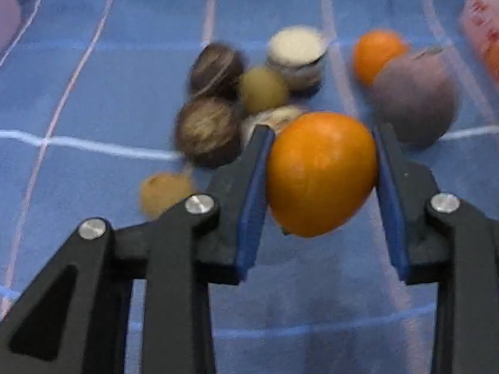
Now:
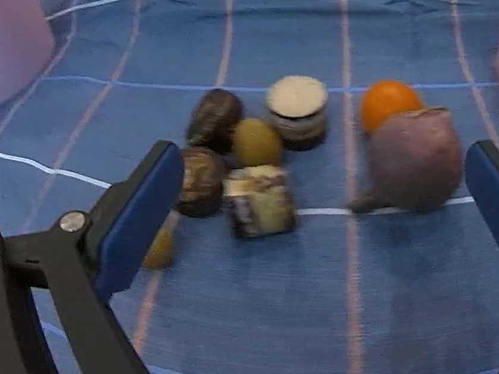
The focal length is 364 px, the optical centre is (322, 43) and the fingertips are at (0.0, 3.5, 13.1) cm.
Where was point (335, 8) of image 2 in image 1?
out of view
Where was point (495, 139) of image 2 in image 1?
[468, 85]
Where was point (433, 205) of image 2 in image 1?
[431, 140]
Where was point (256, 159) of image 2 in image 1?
[267, 106]
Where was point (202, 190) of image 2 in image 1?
[220, 138]
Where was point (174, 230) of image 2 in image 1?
[189, 180]
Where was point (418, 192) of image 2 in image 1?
[423, 127]
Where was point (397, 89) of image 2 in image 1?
[388, 38]
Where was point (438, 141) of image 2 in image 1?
[438, 78]
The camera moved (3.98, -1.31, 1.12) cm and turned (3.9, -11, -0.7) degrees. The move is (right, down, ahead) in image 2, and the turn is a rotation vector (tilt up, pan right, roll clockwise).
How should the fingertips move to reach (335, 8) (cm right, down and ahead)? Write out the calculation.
Match in image 1: out of view, so can't triangulate
Estimated depth ≈ 27.8 cm
Right of the camera = (x - centre x) * depth / focal length = (335 - 322) * 27.8 / 364 = 1.0 cm
Down from the camera = (y - centre y) * depth / focal length = (8 - 43) * 27.8 / 364 = -2.7 cm
Offset = (right, down, depth) - fingertips = (1.0, -2.7, 27.8) - (0.0, 3.5, 13.1) = (1.0, -6.2, 14.7) cm
Between the fingers? no
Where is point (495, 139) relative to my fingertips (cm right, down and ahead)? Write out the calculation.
Match in image 1: (468, 85)
Lens distortion: too large to triangulate
Estimated depth ≈ 19.9 cm
Right of the camera ≈ 10.6 cm
Down from the camera ≈ 5.8 cm
Offset = (right, down, depth) - fingertips = (10.6, 5.8, 19.9) - (0.0, 3.5, 13.1) = (10.6, 2.3, 6.8) cm
Between the fingers? no
